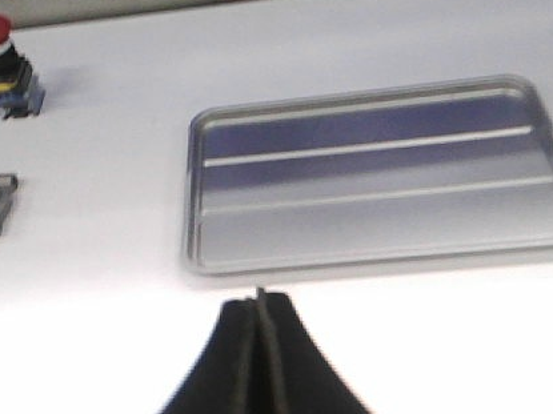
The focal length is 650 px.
From the end effector fingertips to the tray seen at (440, 169) it is 322 mm.
